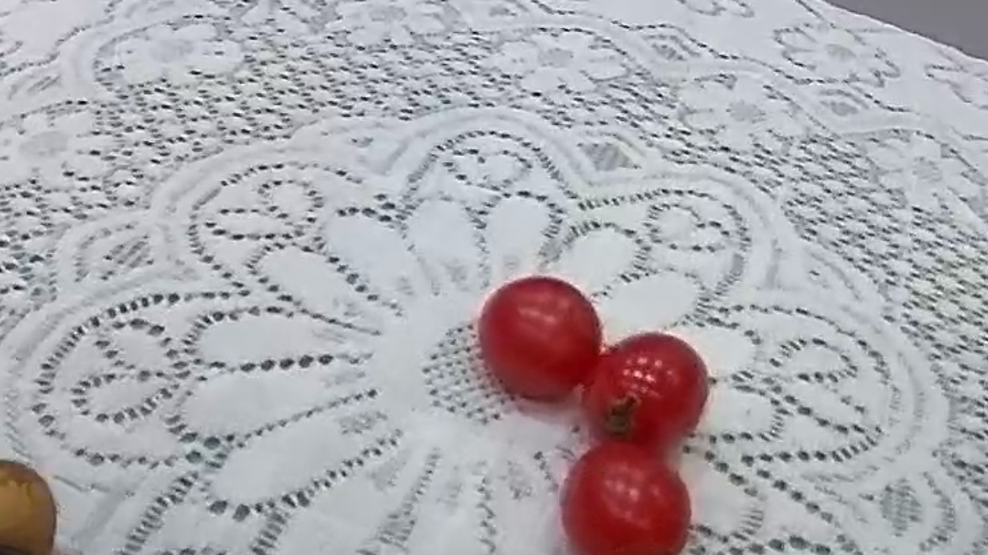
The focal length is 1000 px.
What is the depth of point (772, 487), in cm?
24.7
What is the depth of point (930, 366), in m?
0.29
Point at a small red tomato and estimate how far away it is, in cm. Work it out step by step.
Location: (535, 325)
Edge pixels: (478, 338), (601, 338)
Apparent size = 601 - 478 = 123 px
Real size ~ 3.1 cm
Distance from the camera = focal length * real size / apparent size = 1000 * 3.1 / 123 = 25.2 cm
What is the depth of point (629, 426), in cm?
22.7
